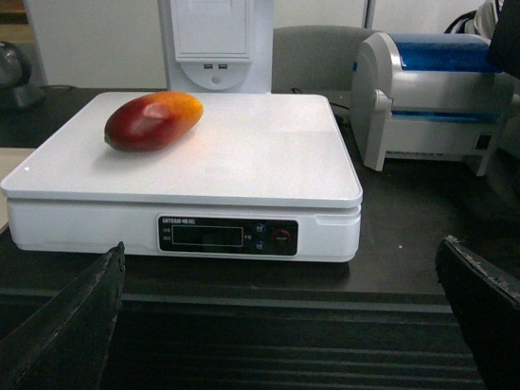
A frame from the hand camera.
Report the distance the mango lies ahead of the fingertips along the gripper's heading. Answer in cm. 29.3 centimeters
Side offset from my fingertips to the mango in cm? Left: 10.5 centimeters
